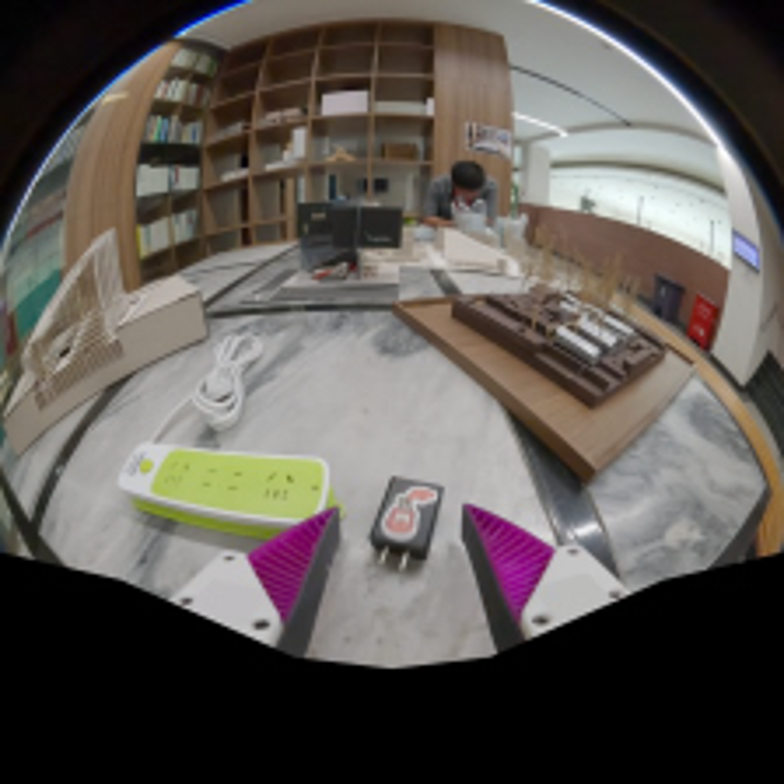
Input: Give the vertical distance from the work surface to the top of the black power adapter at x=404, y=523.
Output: 3.2 cm
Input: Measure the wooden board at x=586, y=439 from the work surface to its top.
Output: 2.1 cm
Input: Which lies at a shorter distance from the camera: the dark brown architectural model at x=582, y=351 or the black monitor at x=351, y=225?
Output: The dark brown architectural model
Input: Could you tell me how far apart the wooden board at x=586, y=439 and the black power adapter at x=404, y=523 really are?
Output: 21.9 cm
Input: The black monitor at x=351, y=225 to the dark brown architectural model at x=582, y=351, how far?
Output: 52.9 cm
